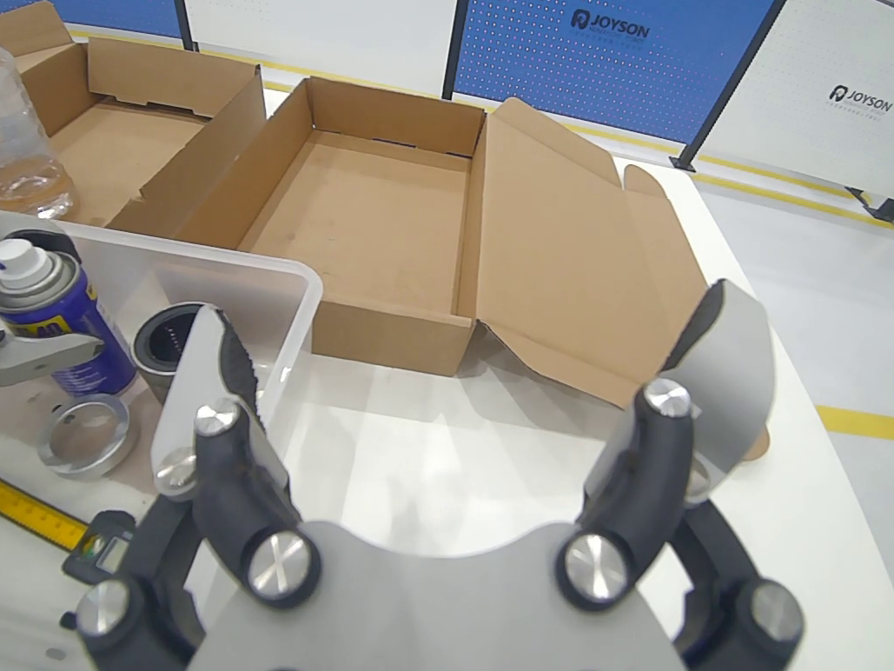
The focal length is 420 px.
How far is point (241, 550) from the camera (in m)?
0.06
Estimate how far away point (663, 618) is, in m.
0.23
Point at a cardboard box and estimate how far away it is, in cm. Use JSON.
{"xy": [433, 219], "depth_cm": 43.4}
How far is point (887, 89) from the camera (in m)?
1.98
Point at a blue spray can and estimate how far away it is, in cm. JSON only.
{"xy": [40, 293], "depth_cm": 19.5}
